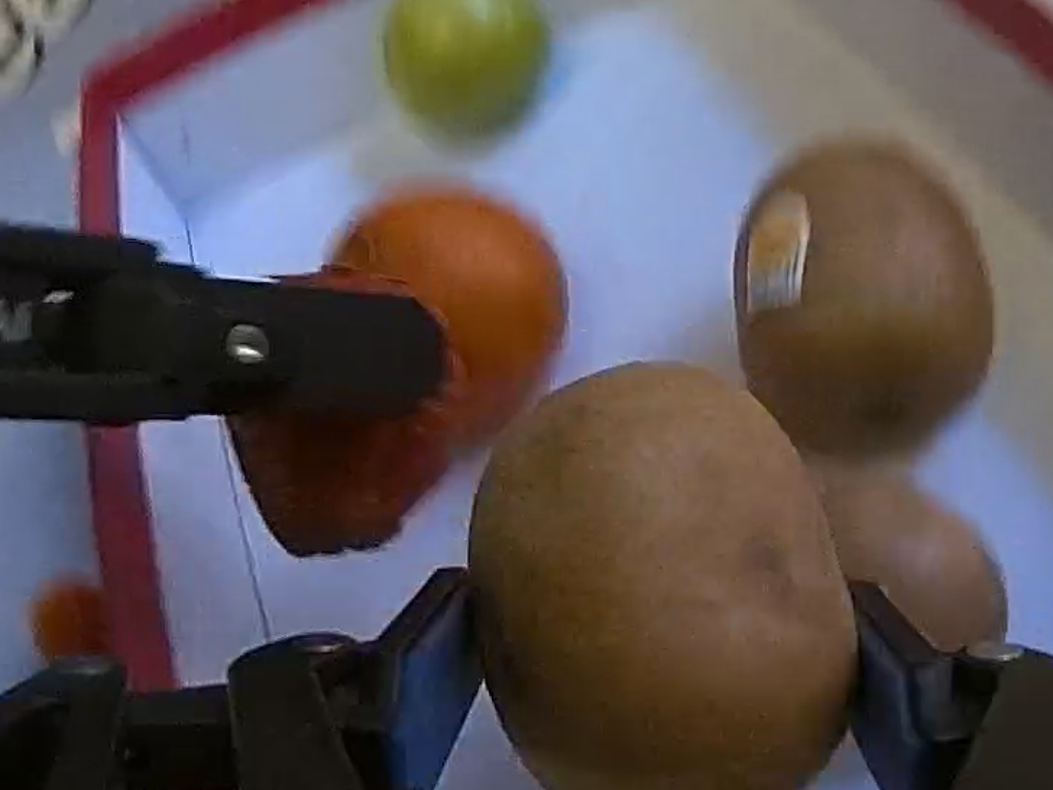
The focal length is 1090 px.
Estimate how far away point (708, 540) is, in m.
0.108
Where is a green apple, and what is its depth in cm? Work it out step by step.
Location: (467, 41)
Endpoints: (384, 49), (548, 49)
Span in the image = 548 - 384 = 164 px
Physical span: about 4.8 cm
Distance = focal length * physical span / span in the image = 1090 * 4.8 / 164 = 31.9 cm
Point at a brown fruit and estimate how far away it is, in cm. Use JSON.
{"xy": [660, 602], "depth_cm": 10.4}
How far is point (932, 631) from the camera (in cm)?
16.7
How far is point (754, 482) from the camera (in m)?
0.114
